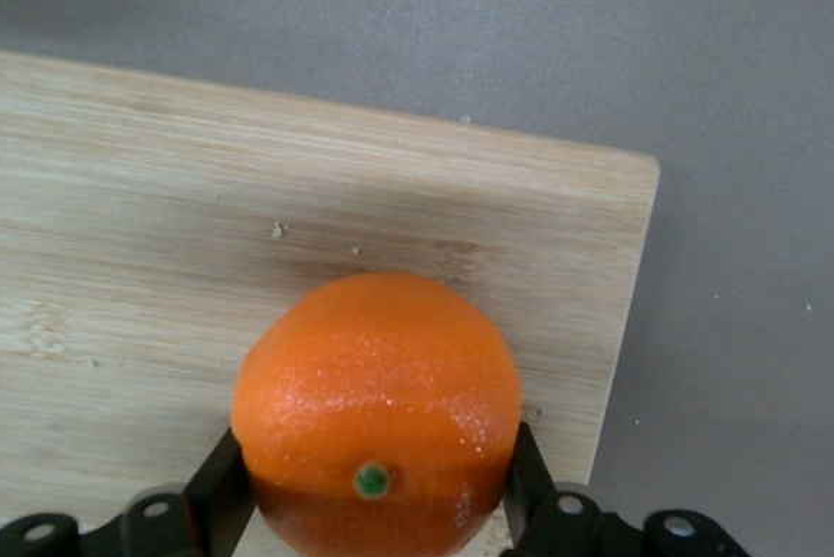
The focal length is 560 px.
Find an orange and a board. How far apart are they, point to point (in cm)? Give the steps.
Orange: pixel (376, 408), depth: about 11.9 cm
Board: pixel (143, 218), depth: about 16.5 cm
Difference across the image: about 8.4 cm
Depth difference = 16.5 - 11.9 = 4.6 cm
Distance = sqrt(difference across the image^2 + depth difference^2) = sqrt(8.4^2 + 4.6^2) = 9.6 cm
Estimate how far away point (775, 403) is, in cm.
19.7
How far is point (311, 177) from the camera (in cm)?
16.5
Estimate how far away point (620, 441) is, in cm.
19.8
